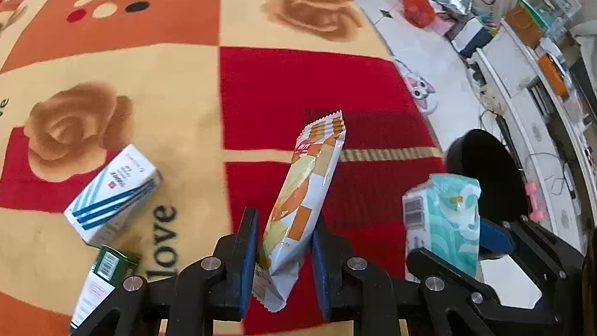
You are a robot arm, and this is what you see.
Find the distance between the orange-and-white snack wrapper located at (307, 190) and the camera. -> 0.104 meters.
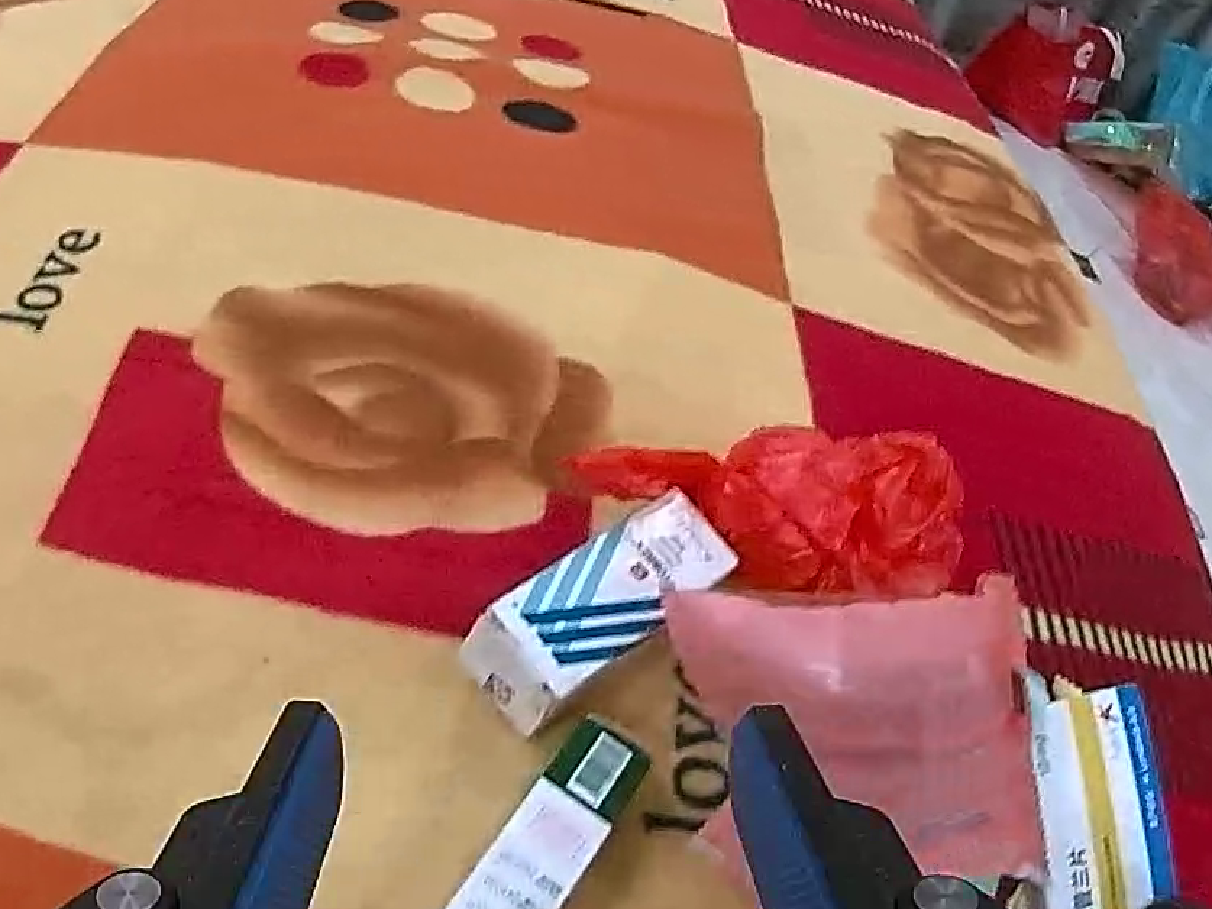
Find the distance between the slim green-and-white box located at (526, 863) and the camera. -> 0.186 meters.
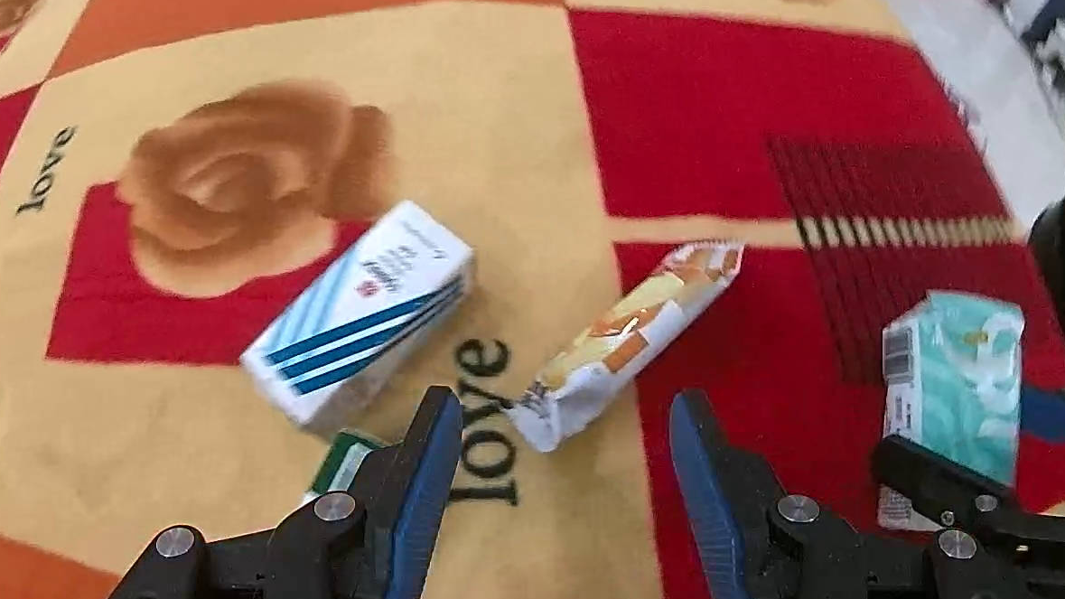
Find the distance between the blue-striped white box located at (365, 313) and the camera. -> 0.147 meters.
